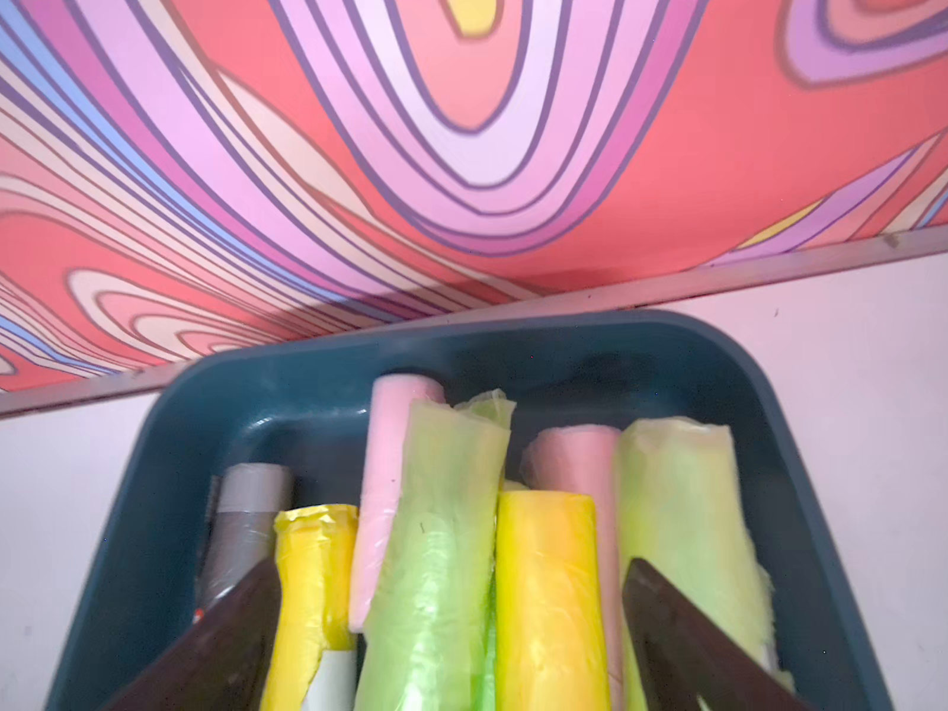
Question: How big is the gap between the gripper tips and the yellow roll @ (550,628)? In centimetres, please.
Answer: Close to 8.5 cm.

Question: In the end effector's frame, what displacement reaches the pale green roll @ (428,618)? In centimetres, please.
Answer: It's 1.0 cm left, 7.4 cm down and 3.8 cm forward.

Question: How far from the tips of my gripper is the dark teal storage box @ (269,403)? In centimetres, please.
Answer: Approximately 24.5 cm.

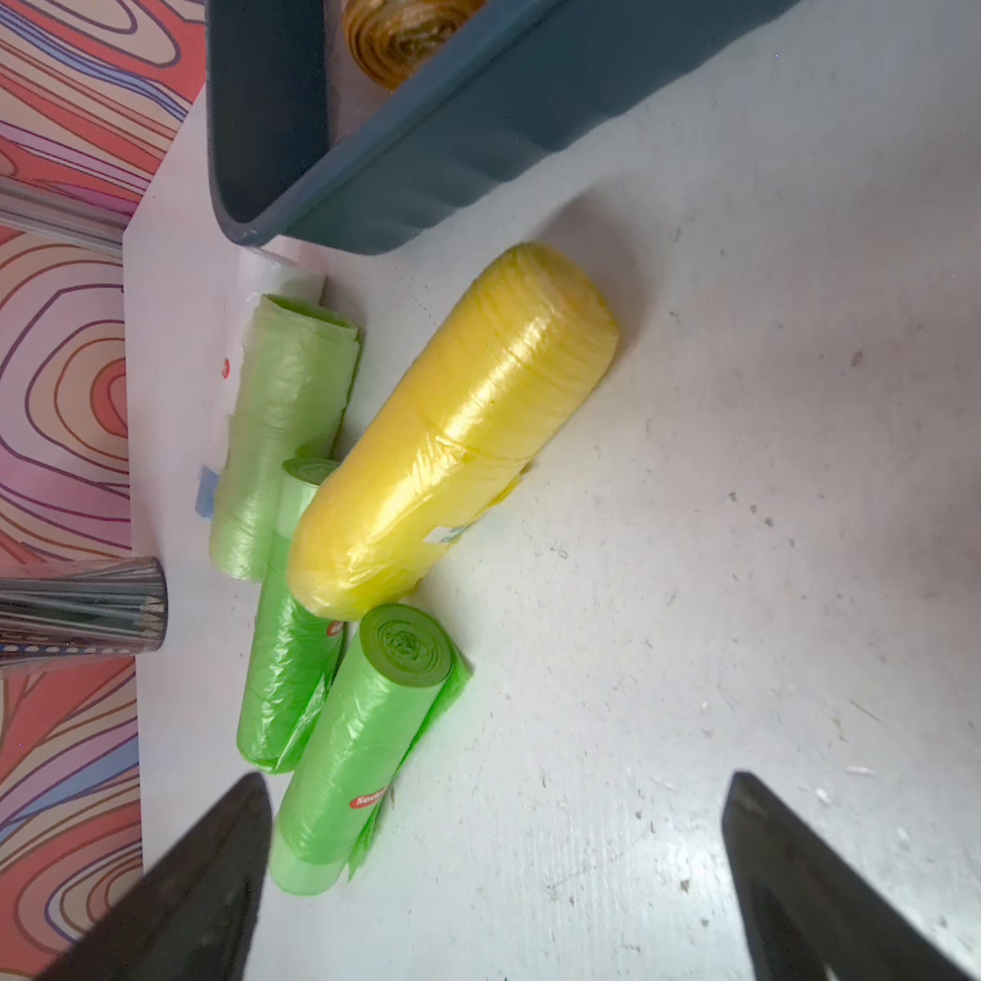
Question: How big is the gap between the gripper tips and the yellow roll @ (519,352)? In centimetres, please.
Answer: Close to 11.1 cm.

